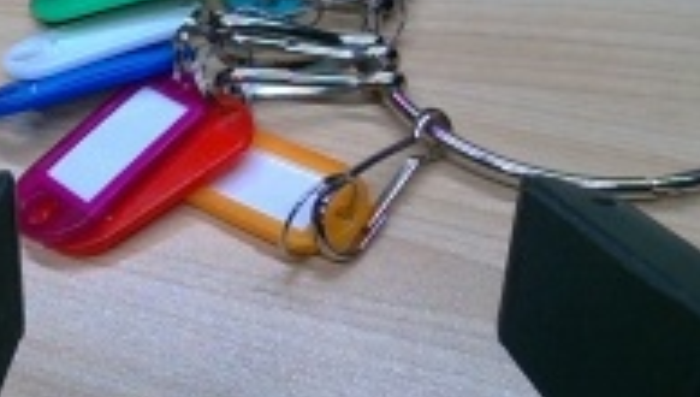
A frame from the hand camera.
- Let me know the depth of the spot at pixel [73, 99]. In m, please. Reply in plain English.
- The spot at pixel [73, 99] sits 0.157 meters from the camera.
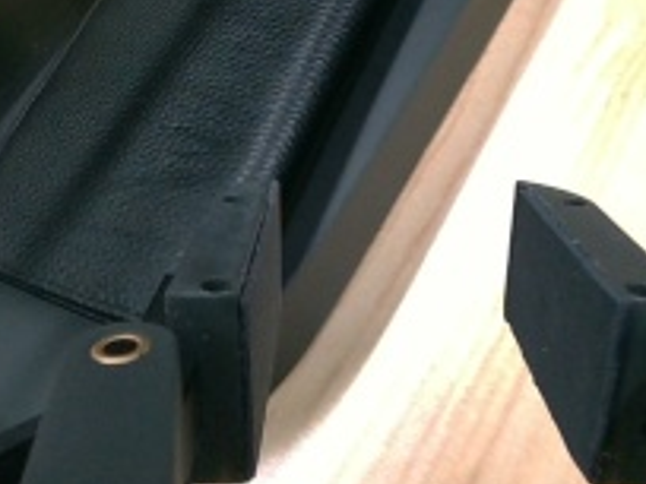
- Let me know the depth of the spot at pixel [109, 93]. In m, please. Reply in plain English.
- The spot at pixel [109, 93] sits 0.202 meters from the camera.
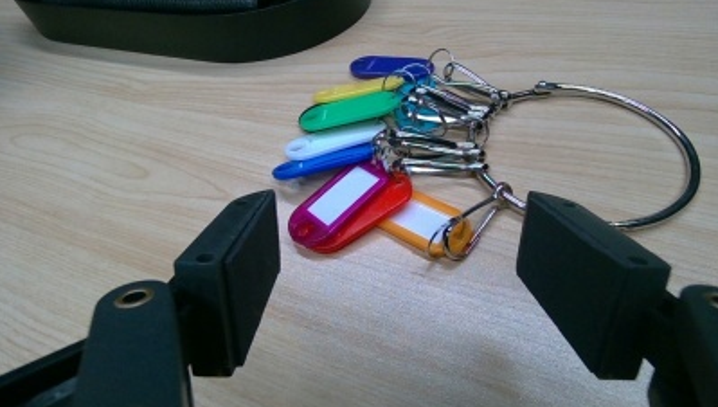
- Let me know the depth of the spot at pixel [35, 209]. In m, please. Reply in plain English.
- The spot at pixel [35, 209] sits 0.181 meters from the camera.
